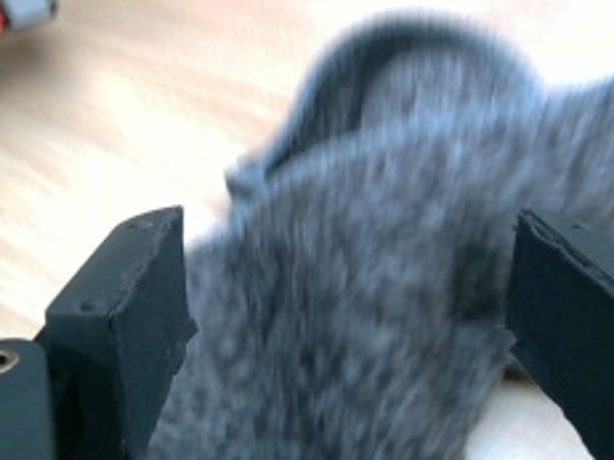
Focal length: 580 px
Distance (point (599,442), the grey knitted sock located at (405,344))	6 cm
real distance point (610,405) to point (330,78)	12 cm
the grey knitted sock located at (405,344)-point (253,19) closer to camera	the grey knitted sock located at (405,344)
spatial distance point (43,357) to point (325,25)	22 cm
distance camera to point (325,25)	25 cm
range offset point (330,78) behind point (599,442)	9 cm
